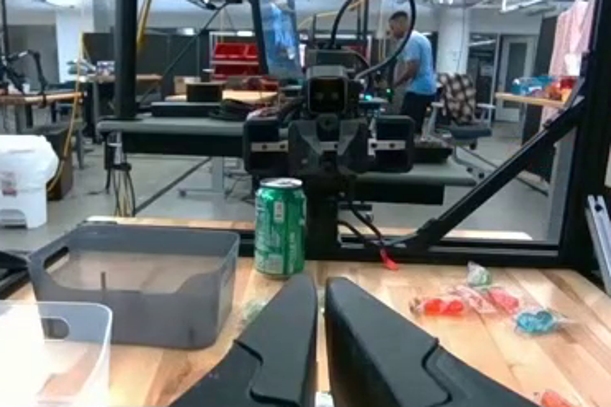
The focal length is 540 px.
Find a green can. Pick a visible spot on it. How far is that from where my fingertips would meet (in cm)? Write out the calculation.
Where the fingertips would meet: pixel (322, 299), depth: about 11.0 cm
Green can: pixel (280, 228), depth: about 66.7 cm
Ahead = object depth - fingertip depth = 66.7 - 11.0 = 55.7 cm
Right of the fingertips: about -0.1 cm
Down from the fingertips: about 0.9 cm
Total distance = sqrt(ahead^2 + right^2 + down^2) = sqrt(55.7^2 + (-0.1)^2 + 0.9^2) = 55.7 cm
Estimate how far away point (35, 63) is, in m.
4.64
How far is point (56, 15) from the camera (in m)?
4.88
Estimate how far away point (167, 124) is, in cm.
113.7
